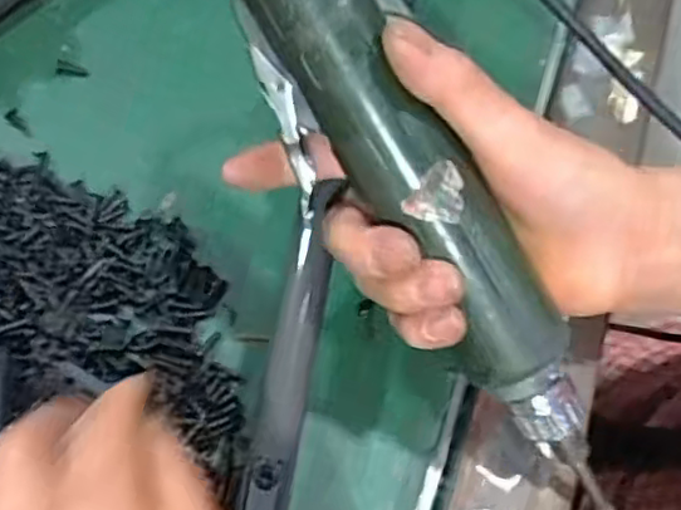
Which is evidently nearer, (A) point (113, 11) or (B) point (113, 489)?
(B) point (113, 489)

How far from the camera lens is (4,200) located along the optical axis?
0.354 metres

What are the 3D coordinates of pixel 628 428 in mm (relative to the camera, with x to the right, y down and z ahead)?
(167, 101, 468)

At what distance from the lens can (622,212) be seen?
0.921 ft

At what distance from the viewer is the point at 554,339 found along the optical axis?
278mm

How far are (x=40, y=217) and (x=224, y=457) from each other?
0.464ft

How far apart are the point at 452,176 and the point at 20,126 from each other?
23.2 cm

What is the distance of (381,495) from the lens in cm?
31.5

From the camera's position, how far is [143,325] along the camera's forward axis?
332 mm

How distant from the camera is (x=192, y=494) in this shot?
8.50 inches

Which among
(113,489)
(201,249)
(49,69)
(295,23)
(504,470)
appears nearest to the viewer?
(113,489)

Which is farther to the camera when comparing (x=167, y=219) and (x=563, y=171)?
(x=167, y=219)

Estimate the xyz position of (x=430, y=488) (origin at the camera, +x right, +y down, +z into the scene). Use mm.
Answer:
(36, 95, 320)

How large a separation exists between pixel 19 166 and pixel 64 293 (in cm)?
7.7

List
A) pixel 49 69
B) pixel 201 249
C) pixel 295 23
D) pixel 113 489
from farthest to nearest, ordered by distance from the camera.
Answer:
pixel 49 69 > pixel 201 249 > pixel 295 23 > pixel 113 489

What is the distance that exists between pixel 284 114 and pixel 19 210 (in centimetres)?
15.6

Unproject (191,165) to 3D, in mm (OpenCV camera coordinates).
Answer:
(-75, -45, 387)

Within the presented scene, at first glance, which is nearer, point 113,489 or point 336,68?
point 113,489

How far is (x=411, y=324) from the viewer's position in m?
0.277

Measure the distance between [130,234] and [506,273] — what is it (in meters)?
0.174

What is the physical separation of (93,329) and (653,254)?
225 millimetres

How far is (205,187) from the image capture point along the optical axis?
0.376 m

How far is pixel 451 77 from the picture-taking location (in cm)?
25.2
